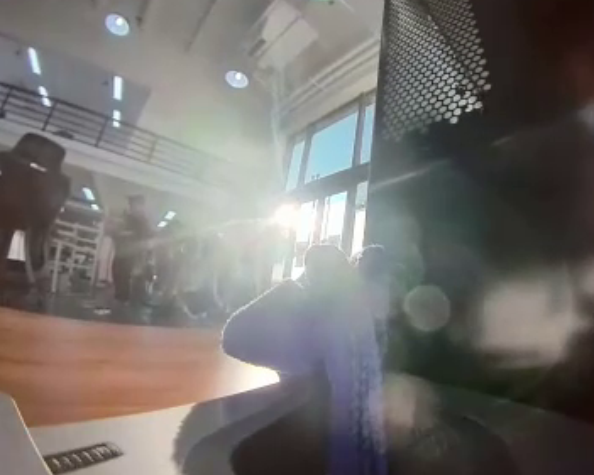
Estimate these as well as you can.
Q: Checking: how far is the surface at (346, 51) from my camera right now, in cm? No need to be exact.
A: around 427 centimetres
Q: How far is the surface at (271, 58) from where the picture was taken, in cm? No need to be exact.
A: around 501 centimetres
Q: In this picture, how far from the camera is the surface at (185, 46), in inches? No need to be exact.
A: around 222 inches
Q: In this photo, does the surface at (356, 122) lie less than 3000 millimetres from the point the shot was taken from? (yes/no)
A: no
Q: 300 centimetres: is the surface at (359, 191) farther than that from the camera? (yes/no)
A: yes
